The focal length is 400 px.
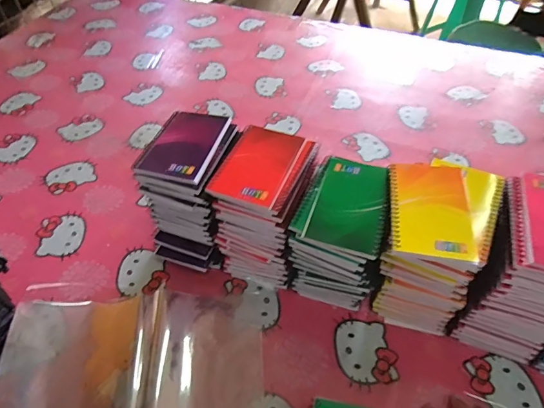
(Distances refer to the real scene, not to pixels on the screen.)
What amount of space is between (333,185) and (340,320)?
18.3 cm

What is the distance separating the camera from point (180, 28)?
1078 mm

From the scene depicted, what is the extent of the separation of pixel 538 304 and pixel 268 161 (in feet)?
1.087

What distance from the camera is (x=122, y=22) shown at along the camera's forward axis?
1.119 metres

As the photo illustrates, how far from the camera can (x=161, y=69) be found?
94.4cm

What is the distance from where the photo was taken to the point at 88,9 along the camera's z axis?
1.172m

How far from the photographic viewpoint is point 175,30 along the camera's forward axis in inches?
42.22

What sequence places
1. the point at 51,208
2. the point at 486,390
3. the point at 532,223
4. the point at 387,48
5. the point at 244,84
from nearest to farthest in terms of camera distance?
the point at 532,223
the point at 486,390
the point at 51,208
the point at 244,84
the point at 387,48

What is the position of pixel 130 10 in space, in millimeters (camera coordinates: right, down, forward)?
(-416, -569, 1181)

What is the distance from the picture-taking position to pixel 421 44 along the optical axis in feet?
3.375

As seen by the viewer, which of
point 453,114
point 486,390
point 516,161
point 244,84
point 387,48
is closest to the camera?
point 486,390

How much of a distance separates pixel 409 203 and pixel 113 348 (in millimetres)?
394

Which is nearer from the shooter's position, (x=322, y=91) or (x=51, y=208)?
(x=51, y=208)

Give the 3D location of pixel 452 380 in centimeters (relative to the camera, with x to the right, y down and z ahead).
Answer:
(21.6, 21.1, 48.3)

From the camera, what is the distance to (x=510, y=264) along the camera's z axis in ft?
1.313

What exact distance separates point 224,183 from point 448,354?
1.144 ft

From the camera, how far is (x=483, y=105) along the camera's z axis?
85.3 centimetres

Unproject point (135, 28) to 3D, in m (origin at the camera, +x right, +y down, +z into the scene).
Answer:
(-0.364, -0.469, 1.074)

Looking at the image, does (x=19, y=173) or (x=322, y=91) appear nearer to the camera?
(x=19, y=173)

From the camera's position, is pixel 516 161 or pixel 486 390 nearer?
pixel 486 390

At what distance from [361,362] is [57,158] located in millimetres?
615

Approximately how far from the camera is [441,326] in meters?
0.503

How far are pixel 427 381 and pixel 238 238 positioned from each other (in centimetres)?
28.5
